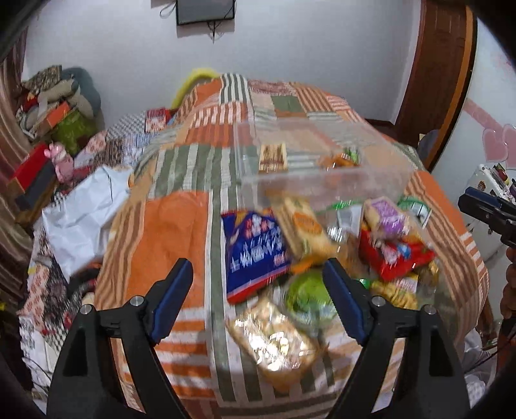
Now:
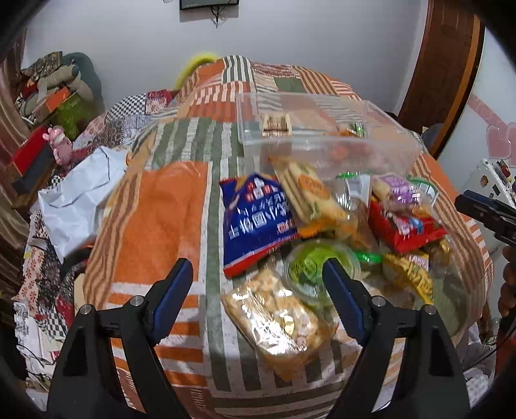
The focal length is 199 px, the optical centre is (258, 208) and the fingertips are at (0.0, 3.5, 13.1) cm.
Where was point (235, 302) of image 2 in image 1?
[238, 328]
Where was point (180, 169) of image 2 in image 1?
[182, 198]
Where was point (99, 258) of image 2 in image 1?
[108, 282]
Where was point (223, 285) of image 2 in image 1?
[227, 311]
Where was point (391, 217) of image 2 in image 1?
[380, 247]
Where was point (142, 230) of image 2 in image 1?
[148, 258]
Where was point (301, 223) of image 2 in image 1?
[294, 260]
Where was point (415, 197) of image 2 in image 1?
[403, 227]
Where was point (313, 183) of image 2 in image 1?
[306, 220]
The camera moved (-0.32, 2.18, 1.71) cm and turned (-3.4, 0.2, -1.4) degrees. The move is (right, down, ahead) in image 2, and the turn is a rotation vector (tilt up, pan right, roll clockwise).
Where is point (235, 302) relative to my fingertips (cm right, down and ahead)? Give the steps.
In image 1: (238, 328)
Lens distortion: too large to triangulate
Estimated depth ≈ 12.4 cm
Right of the camera ≈ -1.6 cm
Down from the camera ≈ 6.5 cm
Offset = (right, down, depth) - fingertips = (-1.6, 6.5, 12.4) - (0.0, 3.5, 13.1) = (-1.6, 3.0, -0.7) cm
Between the fingers? no
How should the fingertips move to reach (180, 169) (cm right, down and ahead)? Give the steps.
In image 1: (182, 198)
Lens distortion: too large to triangulate
Estimated depth ≈ 26.6 cm
Right of the camera ≈ -11.3 cm
Down from the camera ≈ -5.6 cm
Offset = (right, down, depth) - fingertips = (-11.3, -5.6, 26.6) - (0.0, 3.5, 13.1) = (-11.3, -9.1, 13.5) cm
Between the fingers? no
